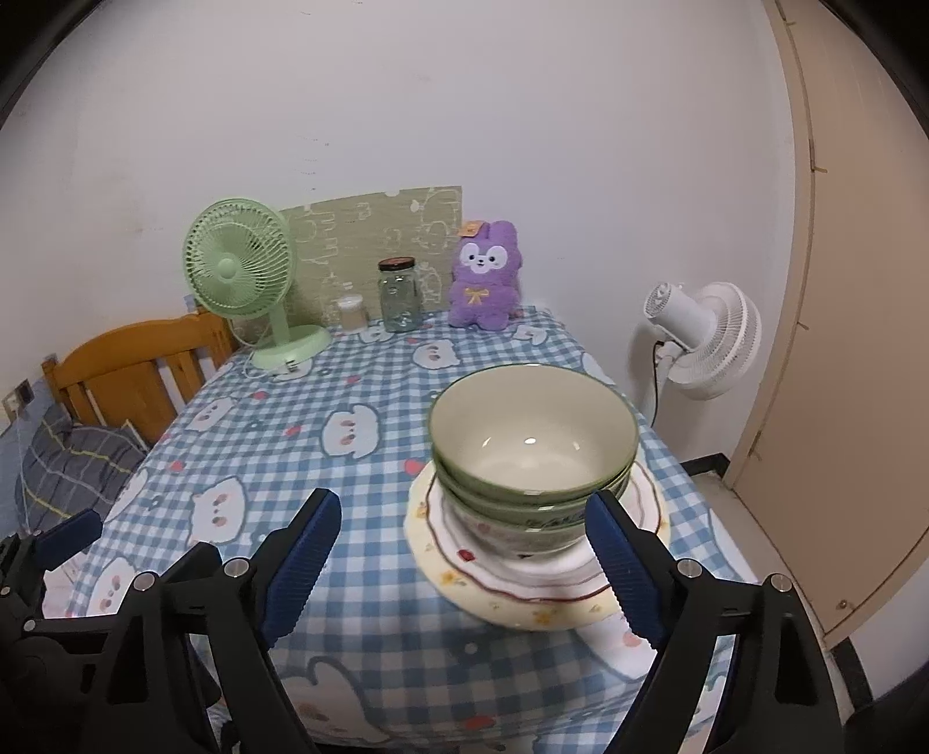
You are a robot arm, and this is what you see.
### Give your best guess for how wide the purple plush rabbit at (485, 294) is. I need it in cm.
12.2 cm

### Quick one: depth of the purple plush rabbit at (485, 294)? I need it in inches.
25.3 in

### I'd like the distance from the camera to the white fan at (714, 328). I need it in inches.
24.6 in

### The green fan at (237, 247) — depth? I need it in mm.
436 mm

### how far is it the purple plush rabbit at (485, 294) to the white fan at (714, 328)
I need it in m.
0.506 m

